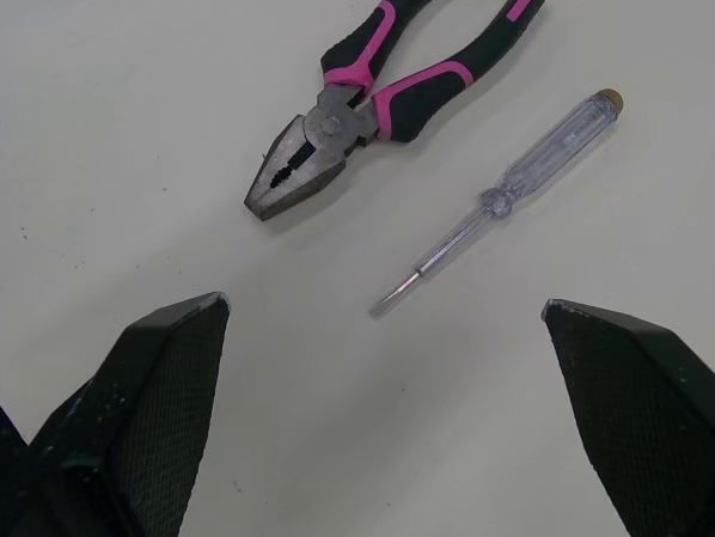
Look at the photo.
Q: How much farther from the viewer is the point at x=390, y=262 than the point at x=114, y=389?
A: about 123 mm
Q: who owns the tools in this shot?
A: can't tell from the photo
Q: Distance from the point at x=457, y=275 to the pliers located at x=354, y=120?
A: about 72 mm
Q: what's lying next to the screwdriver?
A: the pliers
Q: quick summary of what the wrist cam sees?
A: A pair of pliers with black and pink handles and a clear-handled screwdriver lie on a pale surface, with two dark gripper fingers at the lower edges.
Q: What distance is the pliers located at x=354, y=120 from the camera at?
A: about 181 mm
